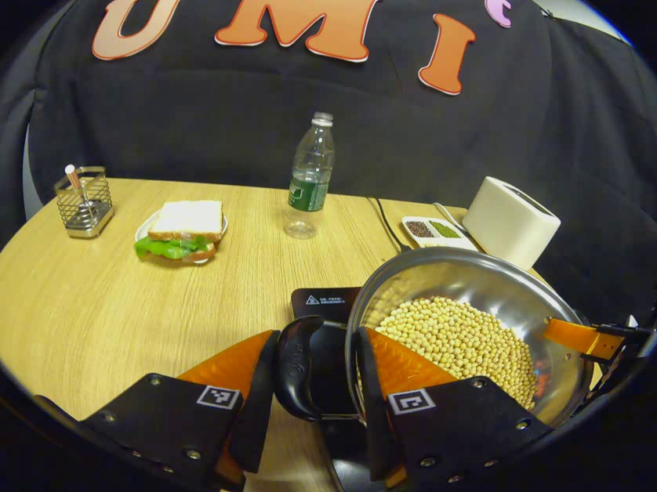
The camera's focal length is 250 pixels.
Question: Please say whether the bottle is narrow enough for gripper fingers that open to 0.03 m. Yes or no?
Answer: No.

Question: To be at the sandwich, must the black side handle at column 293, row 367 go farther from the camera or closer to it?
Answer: Farther.

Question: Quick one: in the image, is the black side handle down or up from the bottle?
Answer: Down.

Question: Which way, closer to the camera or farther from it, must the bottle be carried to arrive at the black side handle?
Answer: Closer.

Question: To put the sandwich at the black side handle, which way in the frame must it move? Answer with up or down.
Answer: Down.

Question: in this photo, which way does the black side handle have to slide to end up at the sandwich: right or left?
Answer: Left.

